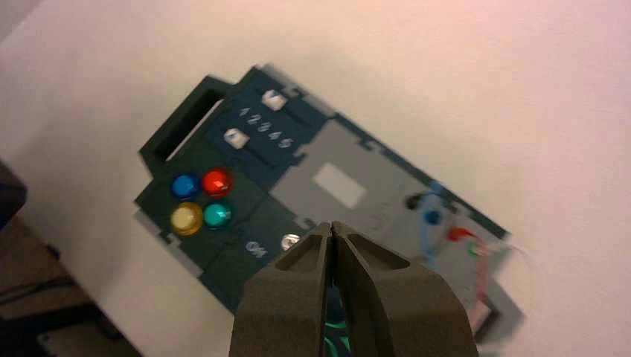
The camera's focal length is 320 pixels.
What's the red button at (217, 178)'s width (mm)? 30 mm.
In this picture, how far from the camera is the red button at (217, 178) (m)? 0.318 m.
